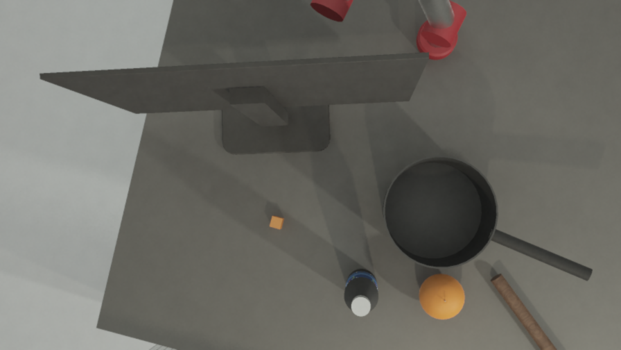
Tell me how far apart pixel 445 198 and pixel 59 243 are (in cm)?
144.0

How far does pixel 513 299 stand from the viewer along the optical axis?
1056 millimetres

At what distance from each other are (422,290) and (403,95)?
36.4 cm

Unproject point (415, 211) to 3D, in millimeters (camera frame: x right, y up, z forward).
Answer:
(207, -72, 1102)

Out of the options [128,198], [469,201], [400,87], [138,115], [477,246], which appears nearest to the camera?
[400,87]

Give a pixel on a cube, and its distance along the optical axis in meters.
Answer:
(276, 222), 1.110 meters

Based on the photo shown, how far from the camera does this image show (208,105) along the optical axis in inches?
40.05

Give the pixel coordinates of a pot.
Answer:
(452, 217)

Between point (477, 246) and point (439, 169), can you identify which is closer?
point (477, 246)

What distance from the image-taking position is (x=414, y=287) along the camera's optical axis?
1100 millimetres

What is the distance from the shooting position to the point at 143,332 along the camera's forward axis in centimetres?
114.9

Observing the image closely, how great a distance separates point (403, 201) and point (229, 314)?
417mm

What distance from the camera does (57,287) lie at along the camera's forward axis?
1.950 meters

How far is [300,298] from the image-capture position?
112.1cm

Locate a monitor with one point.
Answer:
[256,94]

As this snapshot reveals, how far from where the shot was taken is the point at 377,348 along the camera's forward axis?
1102 millimetres

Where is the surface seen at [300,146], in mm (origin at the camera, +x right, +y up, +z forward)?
(-20, 56, 1122)

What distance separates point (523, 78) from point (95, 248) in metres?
1.507

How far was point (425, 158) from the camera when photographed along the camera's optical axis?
994mm

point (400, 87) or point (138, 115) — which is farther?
point (138, 115)

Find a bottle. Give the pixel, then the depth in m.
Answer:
(361,292), 0.925 m
